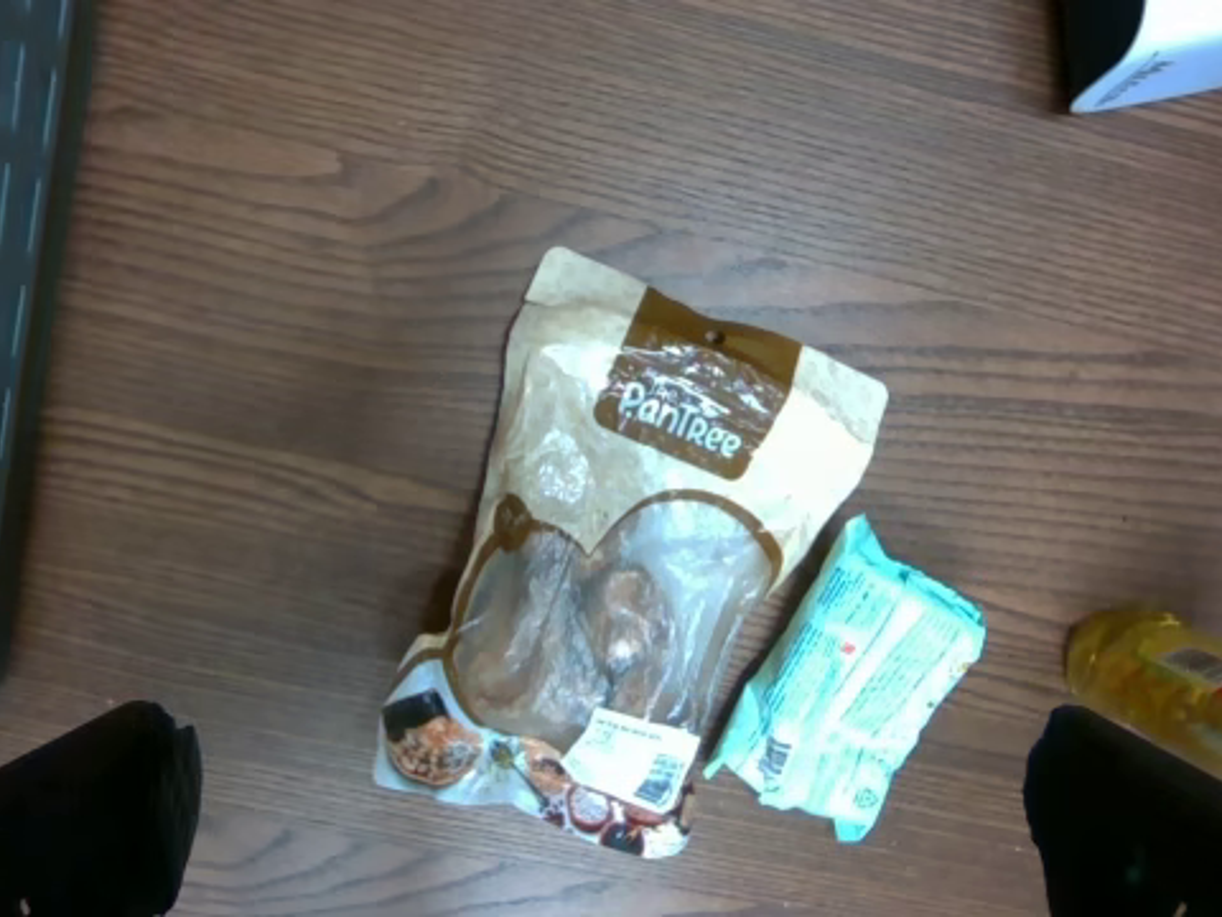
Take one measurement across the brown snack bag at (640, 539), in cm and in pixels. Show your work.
True size ≈ 21.5 cm
Edge pixels: (545, 819), (715, 322)
Size in pixels = √((715 − 545)² + (819 − 322)²) = 525 px
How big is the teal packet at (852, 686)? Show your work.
True size ≈ 11.6 cm
Edge pixels: (778, 805), (922, 574)
Size in pixels = √((922 − 778)² + (805 − 574)²) = 272 px
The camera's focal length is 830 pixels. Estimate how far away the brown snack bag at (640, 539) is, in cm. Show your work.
Distance = focal length × true size / size in pixels = 830 × 21.5 / 525 = 34.0 cm
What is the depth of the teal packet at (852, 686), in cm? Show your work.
Distance = focal length × true size / size in pixels = 830 × 11.6 / 272 = 35.4 cm
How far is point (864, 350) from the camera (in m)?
0.356
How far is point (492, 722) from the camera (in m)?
0.326
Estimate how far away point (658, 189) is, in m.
0.343
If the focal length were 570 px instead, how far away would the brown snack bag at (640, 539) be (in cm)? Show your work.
Distance = focal length × true size / size in pixels = 570 × 21.5 / 525 = 23.3 cm
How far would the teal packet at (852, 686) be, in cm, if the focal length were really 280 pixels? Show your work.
Distance = focal length × true size / size in pixels = 280 × 11.6 / 272 = 11.9 cm
